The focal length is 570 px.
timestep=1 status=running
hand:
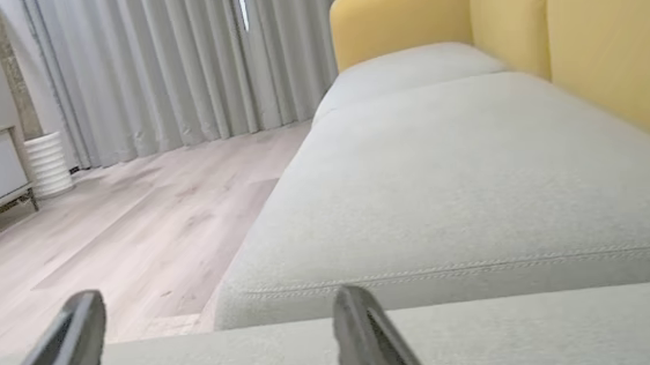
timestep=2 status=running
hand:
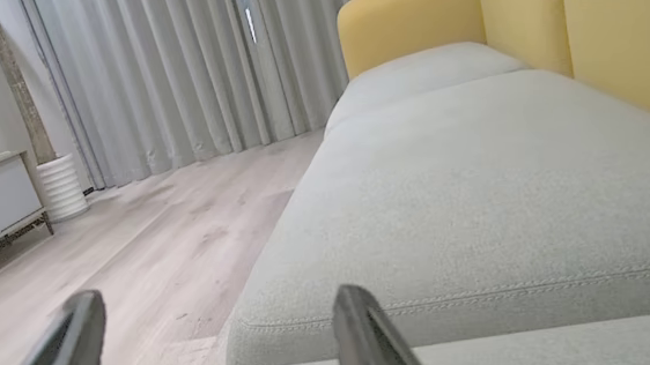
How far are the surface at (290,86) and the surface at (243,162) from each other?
0.63 metres
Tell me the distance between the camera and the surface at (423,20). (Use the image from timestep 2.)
2.63 metres
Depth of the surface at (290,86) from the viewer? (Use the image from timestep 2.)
3.61 metres
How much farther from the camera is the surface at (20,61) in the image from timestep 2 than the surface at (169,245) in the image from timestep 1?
1.58 metres
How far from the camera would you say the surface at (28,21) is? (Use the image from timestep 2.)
3.64 metres
